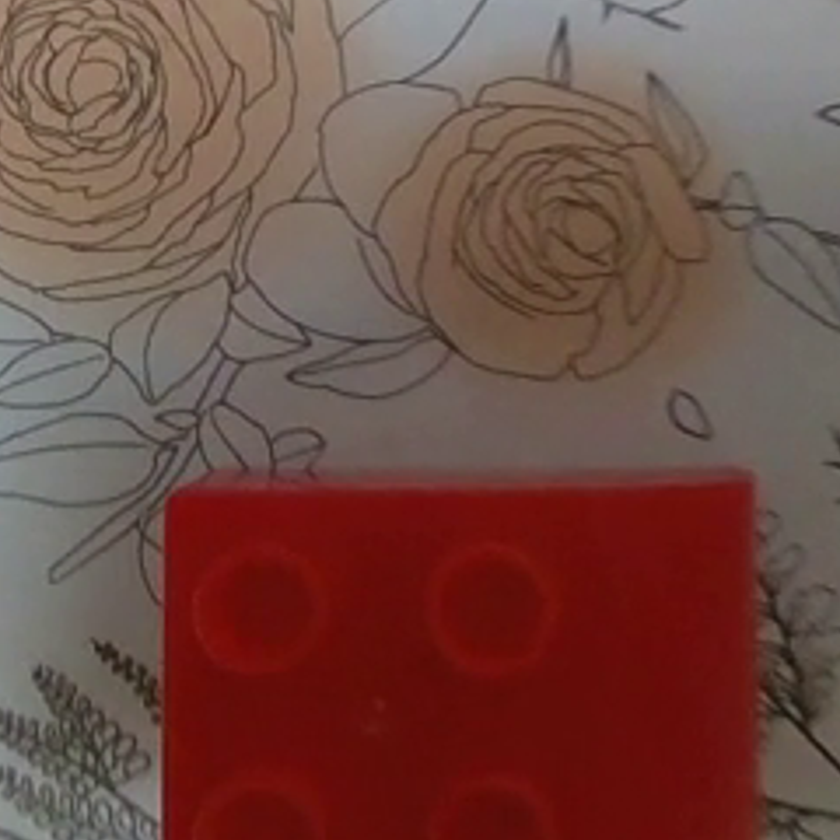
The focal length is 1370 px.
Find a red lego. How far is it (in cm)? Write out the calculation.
Pixel: (460, 694)
Opposite edges: (165, 703), (753, 696)
Span in the image = sqrt((753 - 165)**2 + (703 - 696)**2) = 588 px
True span ~ 4.5 cm
Distance = focal length * true span / span in the image = 1370 * 4.5 / 588 = 10.5 cm
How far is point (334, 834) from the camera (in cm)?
9.7
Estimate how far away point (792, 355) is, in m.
0.119
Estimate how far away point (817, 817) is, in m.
0.117
